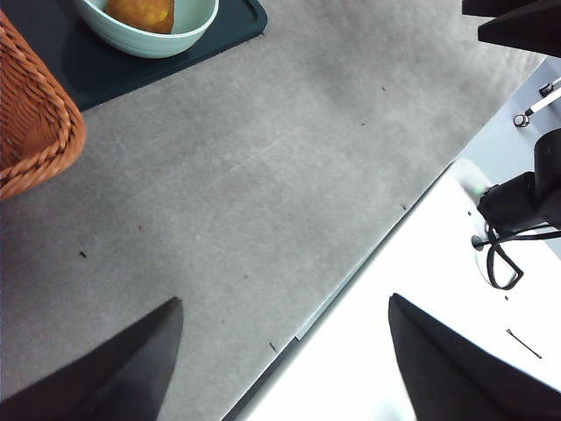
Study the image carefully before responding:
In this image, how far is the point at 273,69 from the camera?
43.2cm

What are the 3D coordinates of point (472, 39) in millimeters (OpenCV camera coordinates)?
(302, -281, 655)

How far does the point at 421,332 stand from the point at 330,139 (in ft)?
1.157

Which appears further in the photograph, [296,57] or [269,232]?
[296,57]

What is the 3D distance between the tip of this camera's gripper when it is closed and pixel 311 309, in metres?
0.232

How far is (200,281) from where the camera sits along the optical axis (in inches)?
12.34

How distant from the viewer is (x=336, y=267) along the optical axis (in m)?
0.376

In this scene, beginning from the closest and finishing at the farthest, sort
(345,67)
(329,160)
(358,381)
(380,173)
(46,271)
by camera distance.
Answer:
(46,271)
(358,381)
(329,160)
(380,173)
(345,67)

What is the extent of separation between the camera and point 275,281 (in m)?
0.343

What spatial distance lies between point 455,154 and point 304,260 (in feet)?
0.933

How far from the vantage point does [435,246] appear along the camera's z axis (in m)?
0.443

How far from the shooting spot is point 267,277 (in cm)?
34.0

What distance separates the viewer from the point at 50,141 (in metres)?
0.248

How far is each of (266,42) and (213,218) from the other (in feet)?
0.731

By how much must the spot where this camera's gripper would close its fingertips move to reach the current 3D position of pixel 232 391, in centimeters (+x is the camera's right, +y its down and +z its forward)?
(-4.1, 10.4, 17.2)

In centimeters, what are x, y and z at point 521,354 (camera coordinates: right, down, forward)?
(26.1, 16.0, 44.5)

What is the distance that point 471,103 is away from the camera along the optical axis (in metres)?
0.585

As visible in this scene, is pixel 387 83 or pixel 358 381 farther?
pixel 387 83

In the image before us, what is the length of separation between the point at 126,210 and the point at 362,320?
0.226 metres

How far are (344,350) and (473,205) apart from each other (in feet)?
0.881

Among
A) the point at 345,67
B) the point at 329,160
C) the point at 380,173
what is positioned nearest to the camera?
the point at 329,160

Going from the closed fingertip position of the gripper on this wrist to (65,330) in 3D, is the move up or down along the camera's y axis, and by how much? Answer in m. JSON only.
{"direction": "down", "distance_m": 0.049}

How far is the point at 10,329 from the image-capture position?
250mm

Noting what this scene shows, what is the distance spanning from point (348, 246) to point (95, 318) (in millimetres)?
228

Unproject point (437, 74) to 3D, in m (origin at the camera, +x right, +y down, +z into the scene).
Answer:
(0.215, -0.196, 0.571)

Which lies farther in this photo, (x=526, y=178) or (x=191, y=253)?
(x=526, y=178)

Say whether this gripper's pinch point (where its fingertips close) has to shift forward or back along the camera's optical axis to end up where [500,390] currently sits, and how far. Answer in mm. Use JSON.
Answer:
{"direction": "back", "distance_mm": 51}
